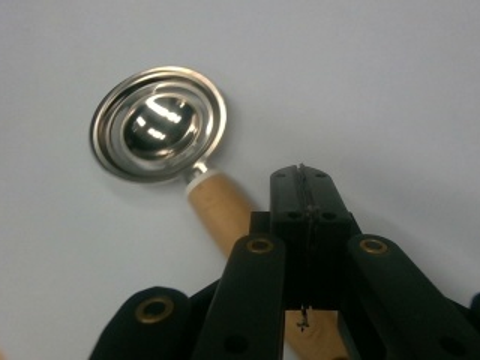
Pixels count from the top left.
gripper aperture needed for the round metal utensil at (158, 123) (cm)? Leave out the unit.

7.3

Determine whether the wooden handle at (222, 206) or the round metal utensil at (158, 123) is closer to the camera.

wooden handle

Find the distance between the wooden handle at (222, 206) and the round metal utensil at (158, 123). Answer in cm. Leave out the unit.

6.6

